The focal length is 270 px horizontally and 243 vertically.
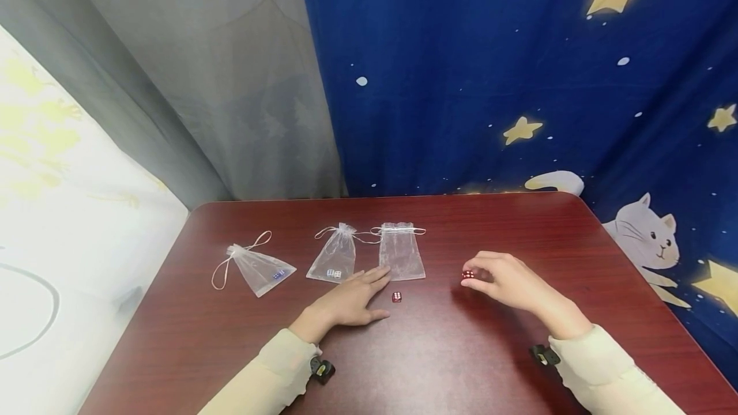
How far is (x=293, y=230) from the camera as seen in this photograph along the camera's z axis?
0.64 m

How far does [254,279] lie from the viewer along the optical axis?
533 millimetres

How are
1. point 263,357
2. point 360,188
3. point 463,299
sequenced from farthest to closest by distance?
point 360,188 → point 463,299 → point 263,357

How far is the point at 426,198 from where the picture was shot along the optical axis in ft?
2.35

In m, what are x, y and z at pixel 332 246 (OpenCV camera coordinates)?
(-0.089, 0.090, 0.554)

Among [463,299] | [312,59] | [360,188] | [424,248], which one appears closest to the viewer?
[312,59]

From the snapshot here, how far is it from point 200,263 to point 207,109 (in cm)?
34.5

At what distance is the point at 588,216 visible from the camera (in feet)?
2.15

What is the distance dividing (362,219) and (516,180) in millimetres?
400

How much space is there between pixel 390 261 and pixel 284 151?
1.123ft

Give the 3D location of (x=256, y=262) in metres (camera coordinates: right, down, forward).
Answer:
(-0.244, 0.127, 0.557)

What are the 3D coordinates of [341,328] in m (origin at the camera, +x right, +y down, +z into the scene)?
(-0.061, 0.242, 0.486)

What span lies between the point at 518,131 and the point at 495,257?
307 millimetres

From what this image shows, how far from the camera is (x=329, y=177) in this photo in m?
0.65

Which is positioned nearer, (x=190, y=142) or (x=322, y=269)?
(x=322, y=269)

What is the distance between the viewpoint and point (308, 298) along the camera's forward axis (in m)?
0.53

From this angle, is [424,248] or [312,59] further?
[424,248]

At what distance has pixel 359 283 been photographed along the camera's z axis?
19.22 inches

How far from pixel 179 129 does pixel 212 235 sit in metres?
0.28

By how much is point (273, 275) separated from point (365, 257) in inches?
7.38

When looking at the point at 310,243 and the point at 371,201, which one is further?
the point at 371,201

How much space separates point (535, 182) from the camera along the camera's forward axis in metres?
0.69

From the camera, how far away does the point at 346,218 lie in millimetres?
661
